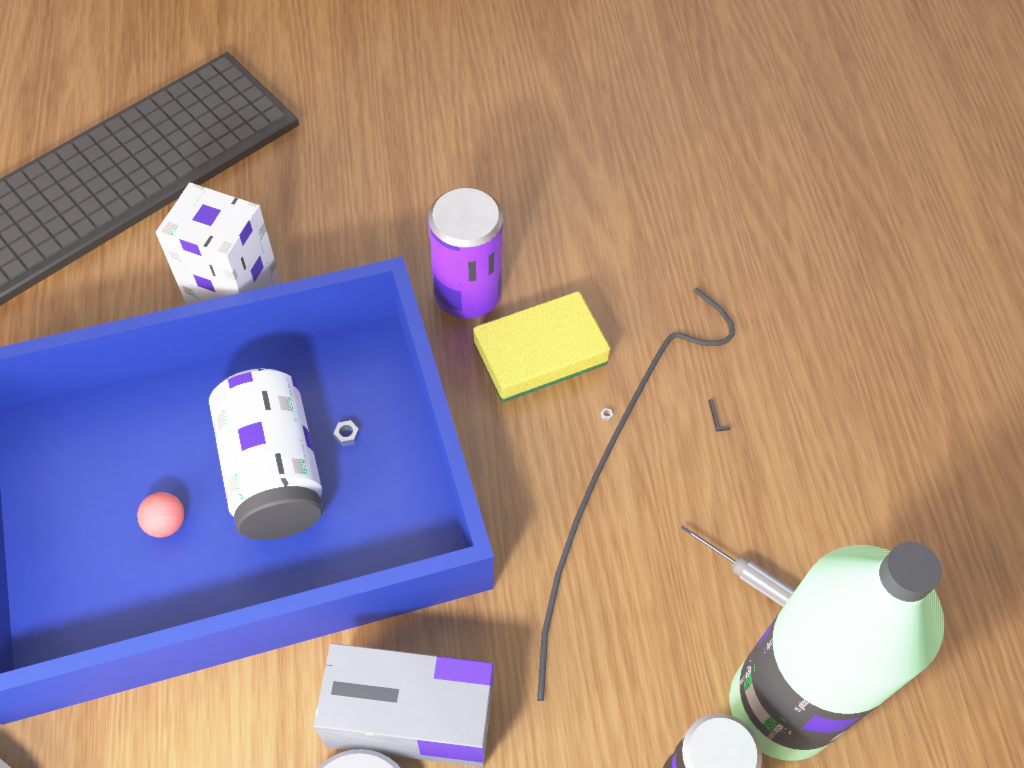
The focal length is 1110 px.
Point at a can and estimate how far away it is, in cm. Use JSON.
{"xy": [466, 252], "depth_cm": 96.4}
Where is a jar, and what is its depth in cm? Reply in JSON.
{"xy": [266, 454], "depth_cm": 89.7}
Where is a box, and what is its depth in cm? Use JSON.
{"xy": [216, 245], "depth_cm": 95.3}
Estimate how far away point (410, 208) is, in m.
1.13
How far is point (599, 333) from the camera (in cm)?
102.1
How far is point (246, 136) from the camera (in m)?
1.15
